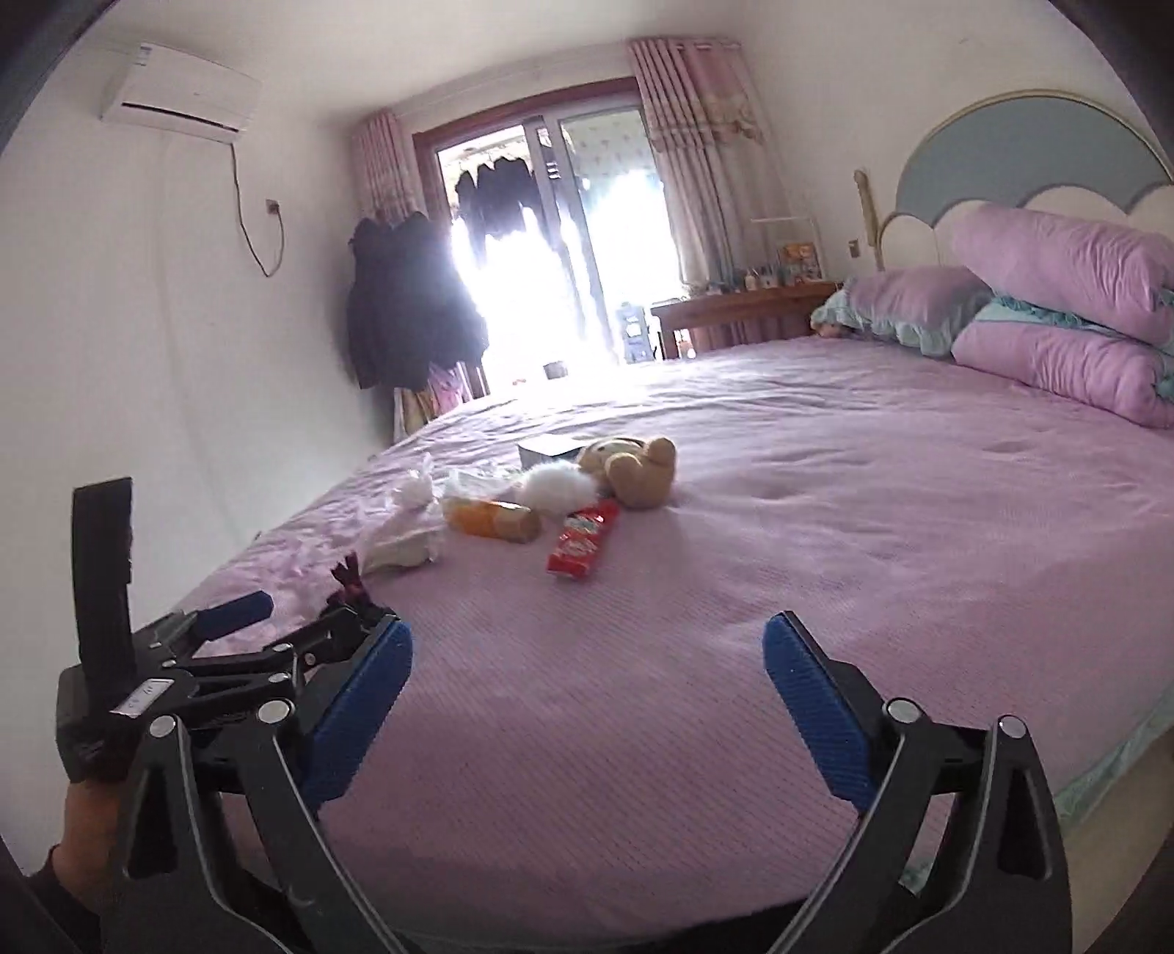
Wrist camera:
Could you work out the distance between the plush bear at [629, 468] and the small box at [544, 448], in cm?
18.9
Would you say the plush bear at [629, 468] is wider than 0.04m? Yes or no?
yes
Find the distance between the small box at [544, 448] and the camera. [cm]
58.1
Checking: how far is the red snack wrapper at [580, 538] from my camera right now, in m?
0.360
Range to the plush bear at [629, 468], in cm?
42.0
